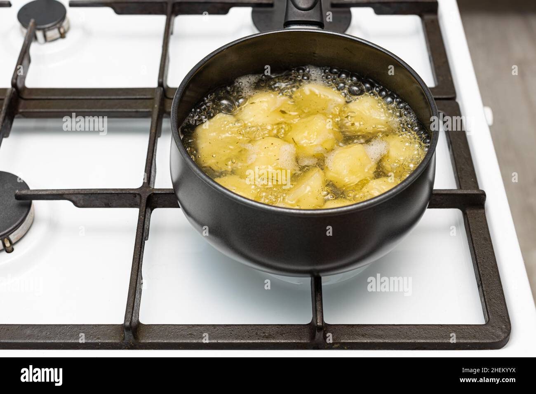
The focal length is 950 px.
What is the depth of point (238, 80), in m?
0.674
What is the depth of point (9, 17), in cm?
79.9
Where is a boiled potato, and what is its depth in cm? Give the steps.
Location: (267, 109)
Edge pixels: (238, 111), (295, 108)
Size in the image = sqrt((295 - 238)^2 + (111 - 108)^2) = 57 px
Physical size ≈ 4.0 cm
Depth = focal length * physical size / size in the image = 950 * 4.0 / 57 = 66.7 cm
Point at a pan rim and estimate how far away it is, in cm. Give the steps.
Location: (297, 210)
Edge pixels: (172, 125), (436, 144)
Size in the image = sqrt((436 - 172)^2 + (144 - 125)^2) = 265 px
Physical size ≈ 15.7 cm
Depth = focal length * physical size / size in the image = 950 * 15.7 / 265 = 56.3 cm
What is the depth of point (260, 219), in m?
0.556
